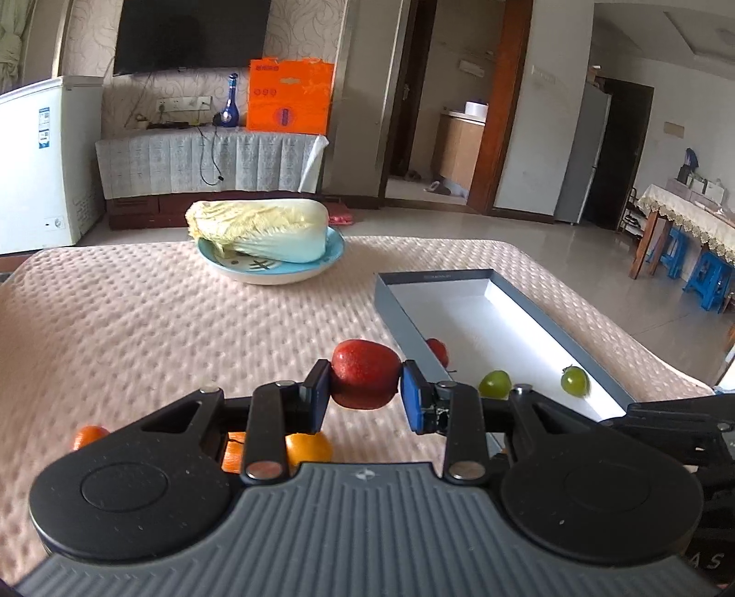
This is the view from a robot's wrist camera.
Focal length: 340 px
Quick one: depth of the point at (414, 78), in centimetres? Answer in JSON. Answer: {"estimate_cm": 298.4}
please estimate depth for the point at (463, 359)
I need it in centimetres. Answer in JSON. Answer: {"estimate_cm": 33.5}
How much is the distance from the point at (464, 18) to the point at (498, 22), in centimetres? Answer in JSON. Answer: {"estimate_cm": 47.0}
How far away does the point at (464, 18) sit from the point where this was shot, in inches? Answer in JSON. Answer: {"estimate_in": 105.7}
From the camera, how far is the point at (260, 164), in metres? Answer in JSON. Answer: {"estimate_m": 1.570}
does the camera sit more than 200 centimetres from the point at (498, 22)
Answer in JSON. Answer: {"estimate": true}
